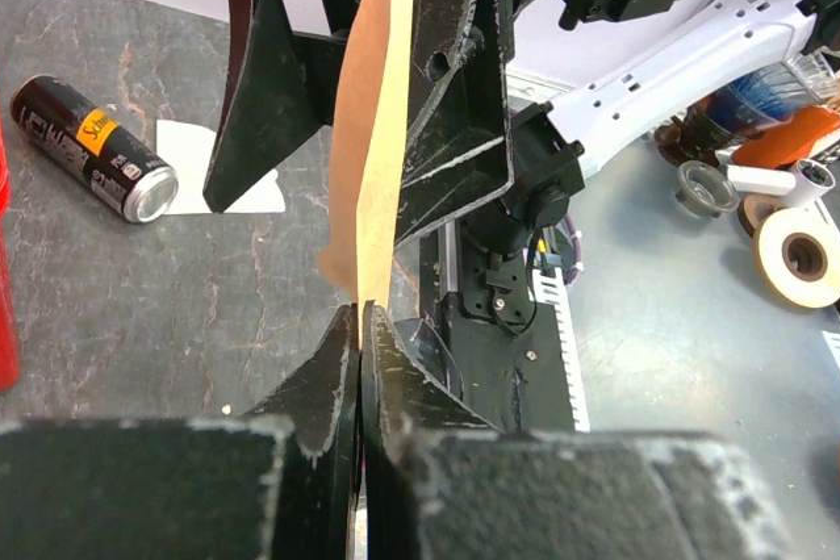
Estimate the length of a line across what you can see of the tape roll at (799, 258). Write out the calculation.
True span ≈ 12.0 cm
Edges: (773, 213), (826, 305)
Span in the image = √((826 − 773)² + (305 − 213)²) = 106 px
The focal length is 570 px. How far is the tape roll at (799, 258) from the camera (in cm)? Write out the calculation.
Depth = focal length × true span ÷ span in the image = 570 × 12.0 ÷ 106 = 64.5 cm
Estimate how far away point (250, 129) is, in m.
0.26
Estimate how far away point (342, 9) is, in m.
0.26
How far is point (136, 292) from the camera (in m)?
0.45
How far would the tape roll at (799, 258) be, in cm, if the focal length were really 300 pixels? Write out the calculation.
Depth = focal length × true span ÷ span in the image = 300 × 12.0 ÷ 106 = 34.0 cm
